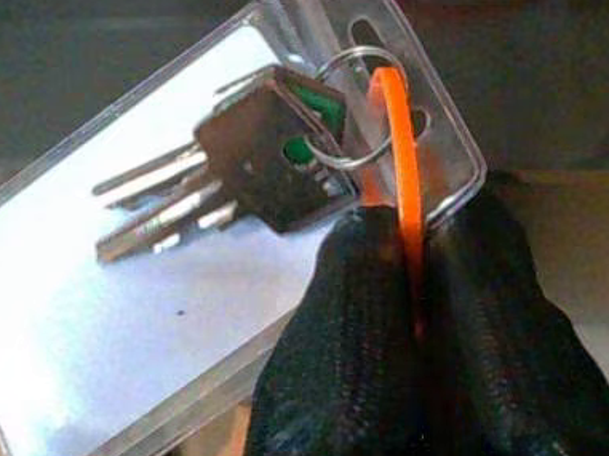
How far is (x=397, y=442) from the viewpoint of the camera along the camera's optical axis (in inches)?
2.48

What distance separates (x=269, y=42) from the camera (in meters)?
0.115

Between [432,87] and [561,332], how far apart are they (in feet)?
0.152

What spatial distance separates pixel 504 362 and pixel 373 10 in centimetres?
6.6

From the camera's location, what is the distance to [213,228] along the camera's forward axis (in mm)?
116

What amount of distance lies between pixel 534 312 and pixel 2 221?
0.099 meters

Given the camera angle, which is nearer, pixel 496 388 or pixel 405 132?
pixel 496 388

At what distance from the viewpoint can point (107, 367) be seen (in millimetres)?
117

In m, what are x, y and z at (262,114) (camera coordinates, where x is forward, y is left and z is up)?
(0.104, 0.007, 0.018)

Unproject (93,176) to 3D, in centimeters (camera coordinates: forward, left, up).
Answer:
(12.1, 3.8, 1.0)

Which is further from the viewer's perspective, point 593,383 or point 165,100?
point 165,100

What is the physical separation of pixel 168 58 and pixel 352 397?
8.0 cm

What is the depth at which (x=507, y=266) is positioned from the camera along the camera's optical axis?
75 mm

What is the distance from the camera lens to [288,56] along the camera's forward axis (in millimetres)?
114

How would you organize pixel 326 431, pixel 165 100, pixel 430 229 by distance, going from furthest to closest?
1. pixel 165 100
2. pixel 430 229
3. pixel 326 431

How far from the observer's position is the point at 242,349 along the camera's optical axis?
11.4 centimetres

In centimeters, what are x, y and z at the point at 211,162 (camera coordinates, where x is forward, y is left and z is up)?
(10.9, 1.5, 1.1)

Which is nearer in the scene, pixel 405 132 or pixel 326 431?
pixel 326 431

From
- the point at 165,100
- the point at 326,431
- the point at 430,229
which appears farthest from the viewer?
the point at 165,100

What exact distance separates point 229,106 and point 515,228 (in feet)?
0.160

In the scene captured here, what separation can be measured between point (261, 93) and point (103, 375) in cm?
5.6

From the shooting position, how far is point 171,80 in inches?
4.59

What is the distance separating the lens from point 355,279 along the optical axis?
76 millimetres
